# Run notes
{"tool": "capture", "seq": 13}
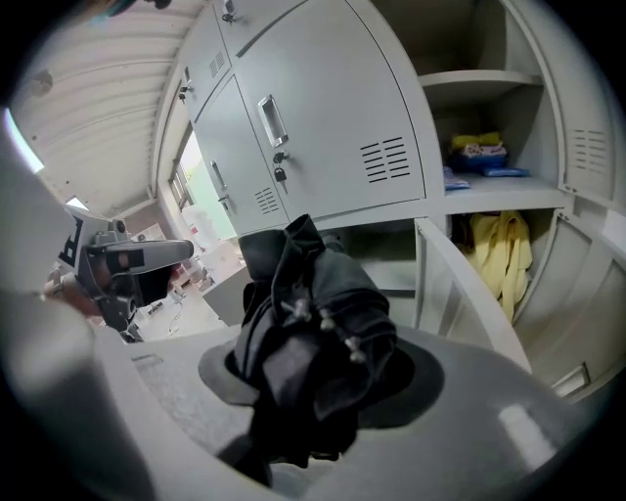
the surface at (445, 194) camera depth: 0.18 m
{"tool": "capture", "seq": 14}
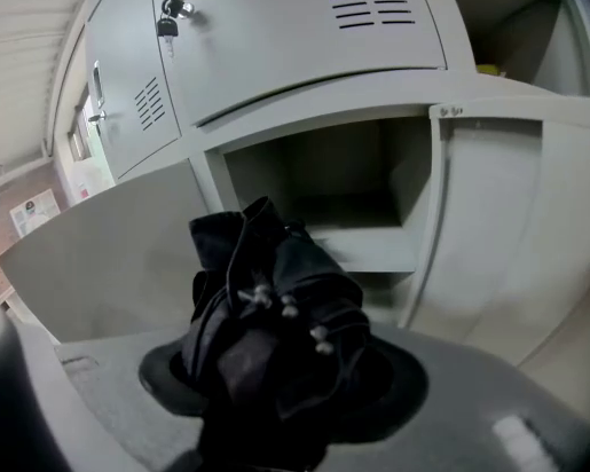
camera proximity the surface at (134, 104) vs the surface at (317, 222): the surface at (134, 104)
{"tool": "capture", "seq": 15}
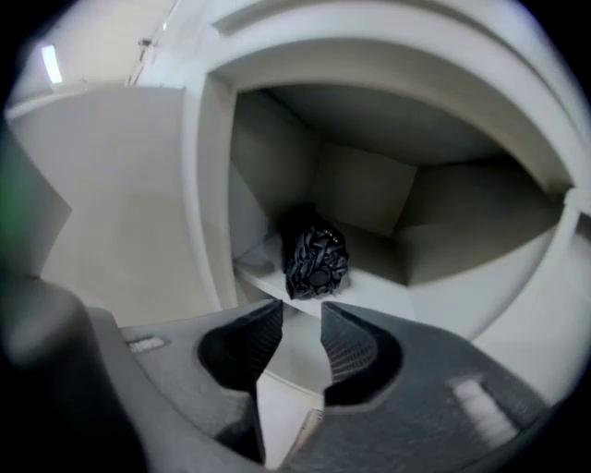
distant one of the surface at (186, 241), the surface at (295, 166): the surface at (295, 166)
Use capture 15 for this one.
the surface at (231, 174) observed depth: 0.15 m
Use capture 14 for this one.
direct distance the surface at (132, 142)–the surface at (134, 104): 0.07 m
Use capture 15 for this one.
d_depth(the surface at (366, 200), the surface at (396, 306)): 0.23 m
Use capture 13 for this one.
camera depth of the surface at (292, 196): 0.31 m
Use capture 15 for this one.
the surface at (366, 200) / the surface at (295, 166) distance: 0.26 m
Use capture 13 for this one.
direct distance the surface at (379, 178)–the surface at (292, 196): 0.18 m
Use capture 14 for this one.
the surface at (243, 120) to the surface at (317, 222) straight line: 0.31 m
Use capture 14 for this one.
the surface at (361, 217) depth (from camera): 0.41 m
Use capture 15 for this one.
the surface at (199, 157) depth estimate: 0.08 m
